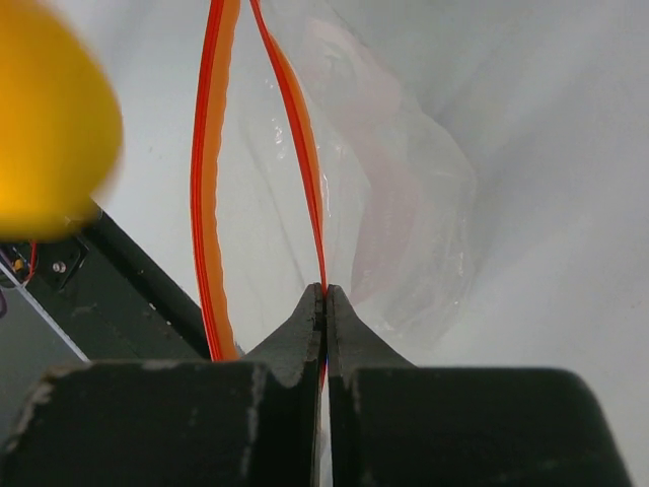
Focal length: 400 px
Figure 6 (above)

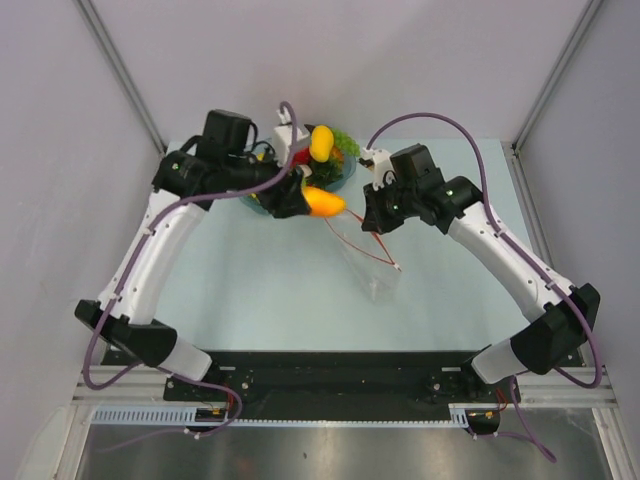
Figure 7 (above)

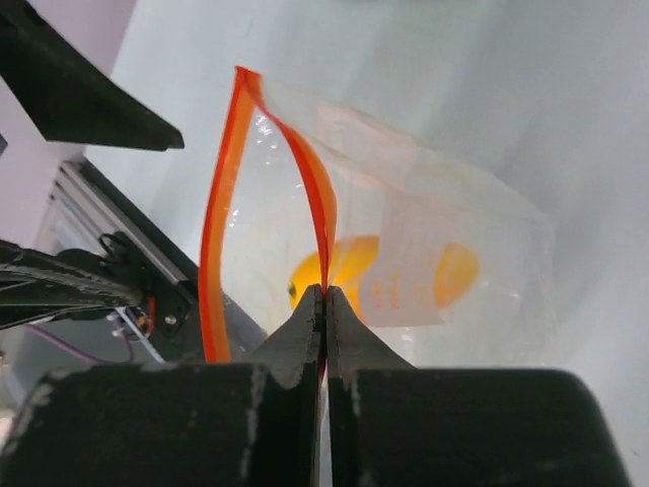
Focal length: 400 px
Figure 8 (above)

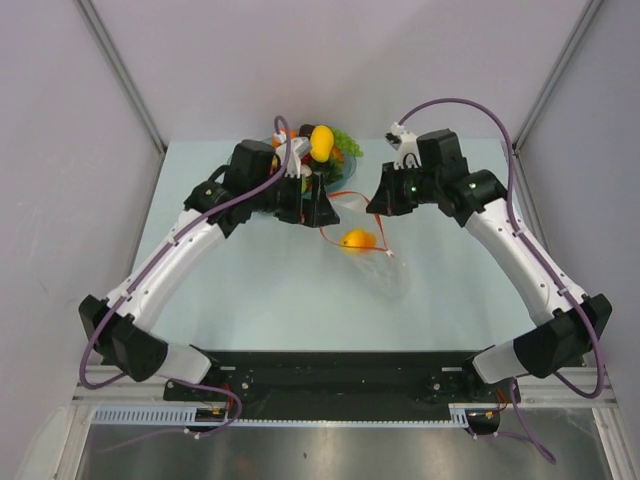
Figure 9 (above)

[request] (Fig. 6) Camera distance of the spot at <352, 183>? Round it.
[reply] 37 cm
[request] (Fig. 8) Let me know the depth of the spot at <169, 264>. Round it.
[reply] 59 cm
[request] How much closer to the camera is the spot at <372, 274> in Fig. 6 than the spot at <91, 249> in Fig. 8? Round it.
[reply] 31 cm
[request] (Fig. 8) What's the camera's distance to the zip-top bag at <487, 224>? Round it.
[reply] 38 cm
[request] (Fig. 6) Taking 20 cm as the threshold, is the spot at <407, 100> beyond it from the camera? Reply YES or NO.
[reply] YES
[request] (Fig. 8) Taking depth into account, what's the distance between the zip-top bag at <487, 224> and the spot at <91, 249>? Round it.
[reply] 63 cm
